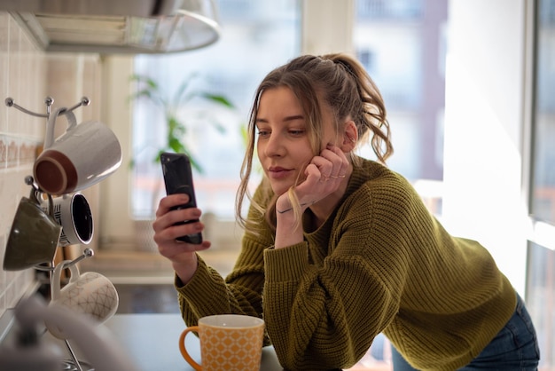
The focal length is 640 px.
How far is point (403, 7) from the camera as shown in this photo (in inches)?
112

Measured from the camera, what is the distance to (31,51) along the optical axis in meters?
1.51

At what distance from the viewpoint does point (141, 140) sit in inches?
103

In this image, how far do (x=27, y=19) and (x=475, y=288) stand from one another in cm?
109

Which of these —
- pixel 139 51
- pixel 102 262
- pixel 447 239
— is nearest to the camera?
pixel 447 239

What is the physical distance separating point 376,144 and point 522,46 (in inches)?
54.3

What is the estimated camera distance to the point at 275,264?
104cm

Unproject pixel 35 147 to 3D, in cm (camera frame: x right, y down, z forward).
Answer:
(-60, -9, 159)

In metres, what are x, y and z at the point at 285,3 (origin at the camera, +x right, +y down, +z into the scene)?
(0.03, -0.76, 2.67)

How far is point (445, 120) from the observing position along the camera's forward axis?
2709 mm

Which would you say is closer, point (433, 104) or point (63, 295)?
point (63, 295)

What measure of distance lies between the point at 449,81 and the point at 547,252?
0.81 metres

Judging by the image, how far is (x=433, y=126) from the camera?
9.82 feet

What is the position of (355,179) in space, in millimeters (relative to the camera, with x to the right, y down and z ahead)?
(149, -11, 1228)

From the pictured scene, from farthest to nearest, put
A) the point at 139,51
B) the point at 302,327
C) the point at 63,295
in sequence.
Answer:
1. the point at 139,51
2. the point at 302,327
3. the point at 63,295

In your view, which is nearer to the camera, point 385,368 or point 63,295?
point 63,295

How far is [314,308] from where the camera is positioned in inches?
39.6

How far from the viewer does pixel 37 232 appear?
748 millimetres

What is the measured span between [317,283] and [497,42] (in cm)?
184

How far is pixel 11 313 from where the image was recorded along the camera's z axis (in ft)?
3.88

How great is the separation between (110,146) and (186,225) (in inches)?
6.3

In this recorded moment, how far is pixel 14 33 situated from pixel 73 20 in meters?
0.14

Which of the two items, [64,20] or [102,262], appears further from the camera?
[102,262]
